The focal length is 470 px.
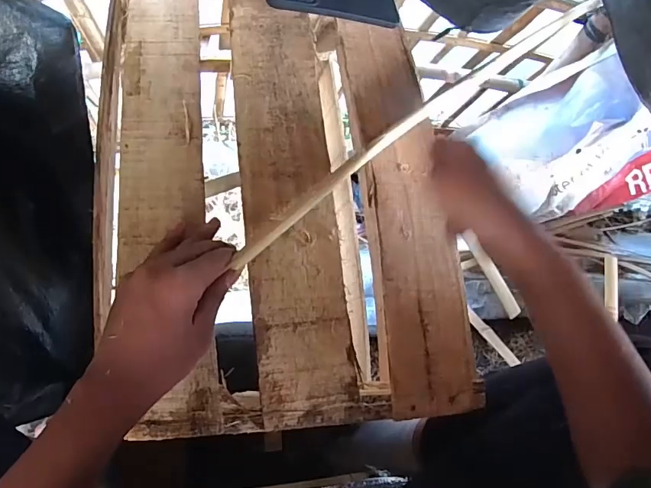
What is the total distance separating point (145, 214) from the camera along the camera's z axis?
0.377 m

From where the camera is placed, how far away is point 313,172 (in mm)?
434

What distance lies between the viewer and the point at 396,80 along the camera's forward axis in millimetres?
494

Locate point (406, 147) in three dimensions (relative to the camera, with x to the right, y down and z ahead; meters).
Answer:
(0.084, -0.099, 0.470)

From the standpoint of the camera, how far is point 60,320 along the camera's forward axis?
2.101 ft

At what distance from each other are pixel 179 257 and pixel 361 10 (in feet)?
1.185

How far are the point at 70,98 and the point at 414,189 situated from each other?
0.405 meters

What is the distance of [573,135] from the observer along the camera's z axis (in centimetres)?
71.4

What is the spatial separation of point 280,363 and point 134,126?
0.817ft

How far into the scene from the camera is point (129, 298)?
0.975ft

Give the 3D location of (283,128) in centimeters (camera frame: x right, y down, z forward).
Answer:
(-3.8, -11.1, 43.9)

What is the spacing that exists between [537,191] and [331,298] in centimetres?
63.6

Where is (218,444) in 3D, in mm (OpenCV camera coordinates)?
(-166, 319, 687)

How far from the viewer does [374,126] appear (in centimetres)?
46.0

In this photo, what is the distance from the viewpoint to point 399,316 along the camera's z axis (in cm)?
41.3

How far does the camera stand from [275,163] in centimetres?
42.8
